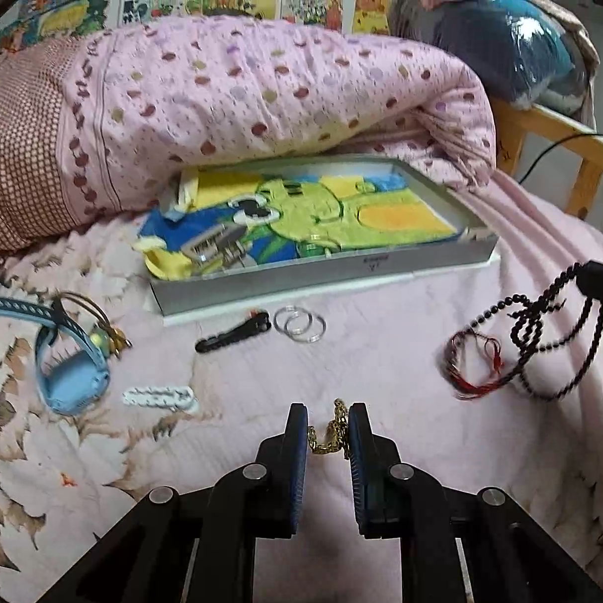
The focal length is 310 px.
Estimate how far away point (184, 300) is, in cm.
21.7
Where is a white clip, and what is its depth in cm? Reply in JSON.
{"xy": [160, 397], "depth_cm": 17.1}
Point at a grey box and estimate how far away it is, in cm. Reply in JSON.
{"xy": [322, 278], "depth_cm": 24.8}
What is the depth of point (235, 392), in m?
0.180
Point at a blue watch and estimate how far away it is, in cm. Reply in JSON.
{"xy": [69, 365], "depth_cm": 16.0}
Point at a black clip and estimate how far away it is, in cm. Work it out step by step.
Position in the image: (233, 334)
Endpoints: (195, 349), (269, 318)
Size in pixels = √((269 - 195)² + (349 - 318)²) = 80 px
Real size ≈ 5.8 cm
Distance from the camera = focal length × real size / size in pixels = 310 × 5.8 / 80 = 22.5 cm
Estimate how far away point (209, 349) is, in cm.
20.2
